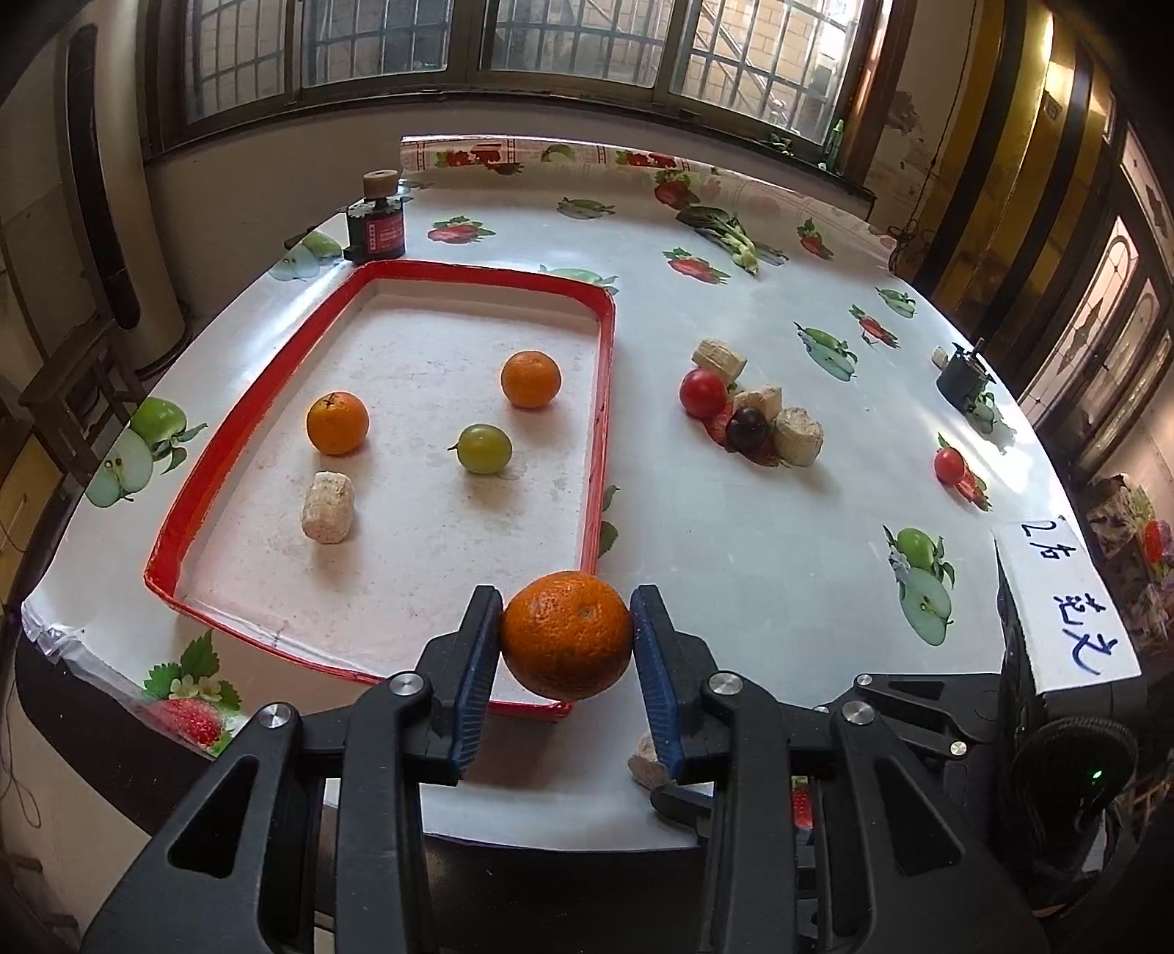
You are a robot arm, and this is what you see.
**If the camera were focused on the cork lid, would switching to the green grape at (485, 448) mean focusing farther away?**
no

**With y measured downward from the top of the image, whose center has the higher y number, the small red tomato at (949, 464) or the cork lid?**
the small red tomato

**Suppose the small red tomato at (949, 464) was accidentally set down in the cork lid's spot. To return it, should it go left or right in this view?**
right

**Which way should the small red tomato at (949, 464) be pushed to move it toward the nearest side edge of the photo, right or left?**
right

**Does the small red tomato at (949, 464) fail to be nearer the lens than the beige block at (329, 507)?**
yes

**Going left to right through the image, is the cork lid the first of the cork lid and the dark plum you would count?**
yes

